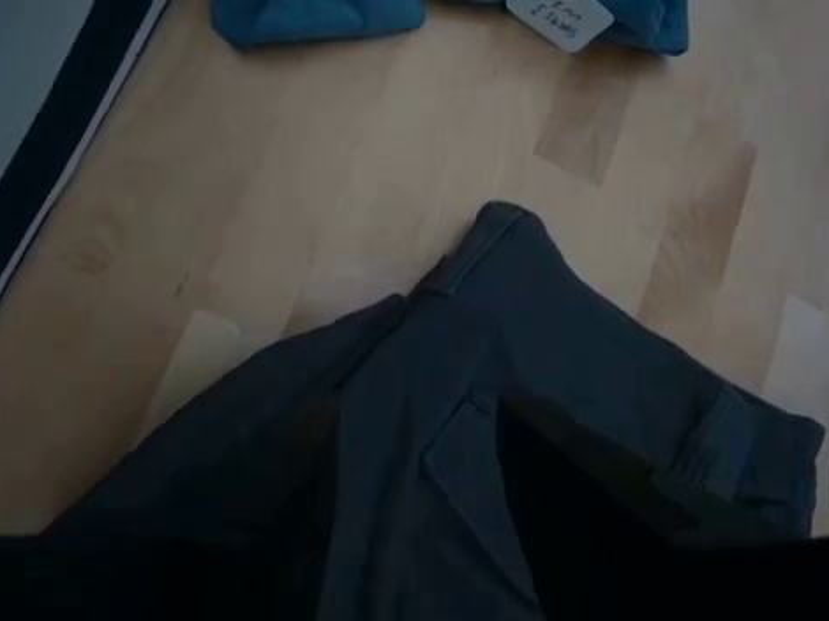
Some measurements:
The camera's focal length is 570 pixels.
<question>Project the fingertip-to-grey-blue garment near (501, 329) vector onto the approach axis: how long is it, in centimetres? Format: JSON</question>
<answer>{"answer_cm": 14.9}</answer>
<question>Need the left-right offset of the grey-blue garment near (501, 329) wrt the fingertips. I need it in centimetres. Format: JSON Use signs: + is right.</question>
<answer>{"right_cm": 5.1}</answer>
